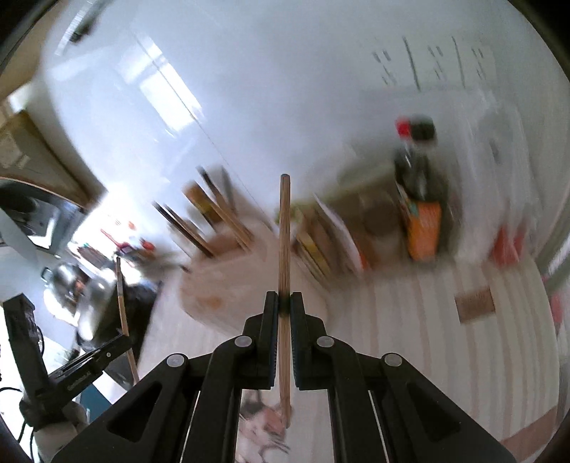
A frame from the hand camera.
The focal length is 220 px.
the spot at pixel (414, 313) depth estimate	0.293 m
the spot at pixel (102, 211) depth estimate	0.504 m
the spot at pixel (238, 60) depth estimate	0.227 m
the spot at pixel (201, 114) depth estimate	0.298 m
the spot at pixel (164, 201) depth estimate	0.461 m
the spot at pixel (158, 321) depth estimate	0.542 m
